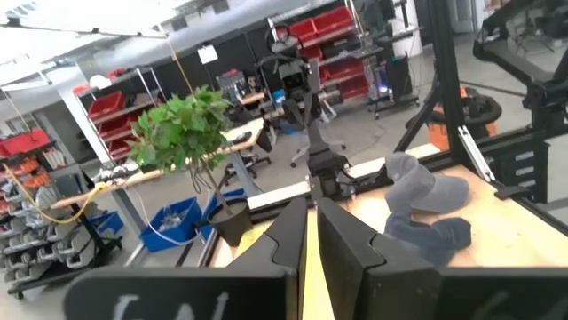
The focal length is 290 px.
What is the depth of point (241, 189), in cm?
315.6
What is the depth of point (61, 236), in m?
2.761
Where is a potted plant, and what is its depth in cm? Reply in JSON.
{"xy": [180, 141], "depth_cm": 64.8}
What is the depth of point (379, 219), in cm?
70.8
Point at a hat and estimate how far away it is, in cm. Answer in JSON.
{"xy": [424, 191], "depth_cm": 64.2}
